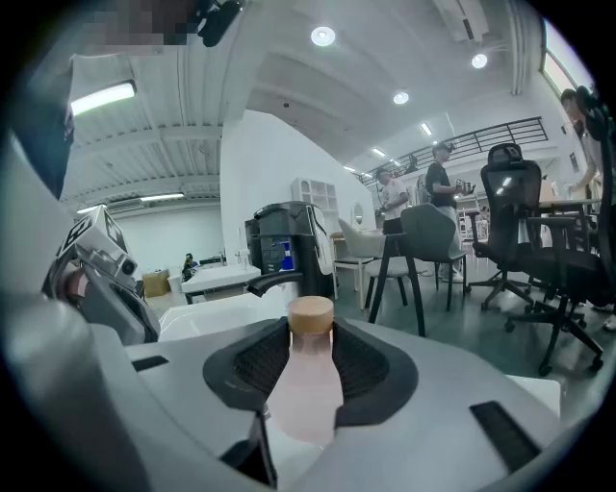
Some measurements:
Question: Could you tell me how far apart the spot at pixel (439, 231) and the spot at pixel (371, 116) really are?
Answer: 6.14 m.

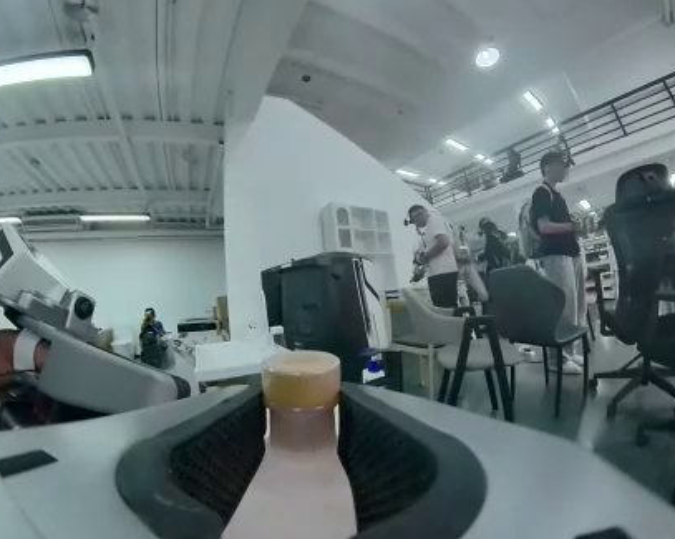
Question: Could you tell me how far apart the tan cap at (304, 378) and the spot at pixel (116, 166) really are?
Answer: 3.80 m.

